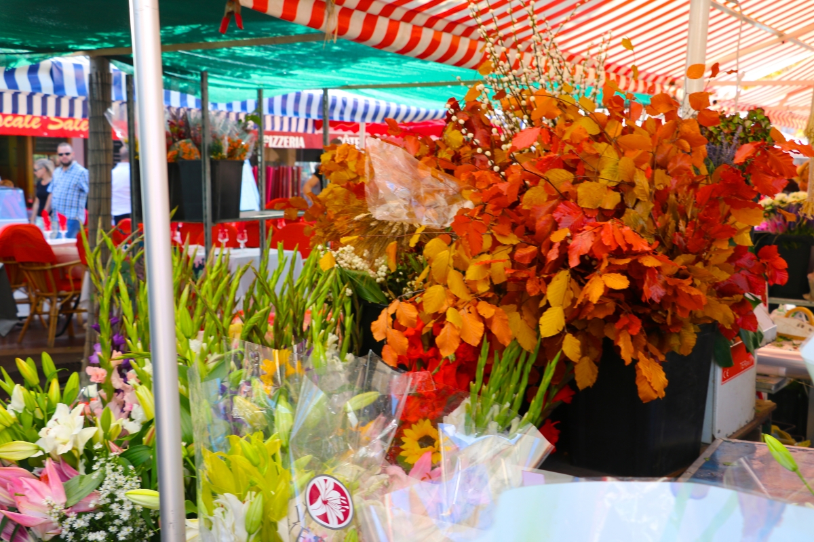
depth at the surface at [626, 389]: 3.0 m.
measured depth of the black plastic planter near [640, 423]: 3.0 m.
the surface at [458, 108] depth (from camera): 3.3 m.
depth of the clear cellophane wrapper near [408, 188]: 3.1 m.
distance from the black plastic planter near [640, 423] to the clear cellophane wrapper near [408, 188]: 1.0 m.
